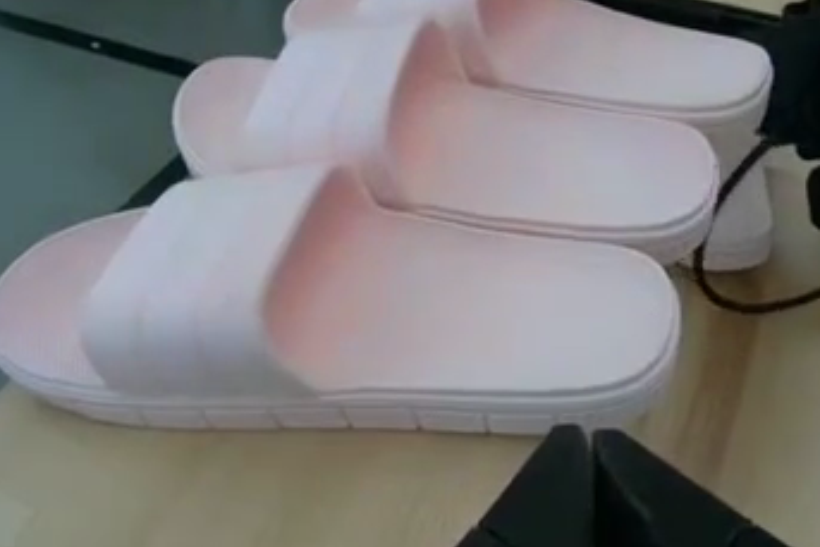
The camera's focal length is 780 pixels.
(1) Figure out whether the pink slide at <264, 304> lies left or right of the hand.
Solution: left
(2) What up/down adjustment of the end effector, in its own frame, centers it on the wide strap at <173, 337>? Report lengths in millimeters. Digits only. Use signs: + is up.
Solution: -29
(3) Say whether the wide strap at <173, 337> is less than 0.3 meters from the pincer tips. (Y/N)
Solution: Y
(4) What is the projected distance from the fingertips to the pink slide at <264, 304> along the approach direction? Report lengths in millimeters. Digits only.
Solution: 137
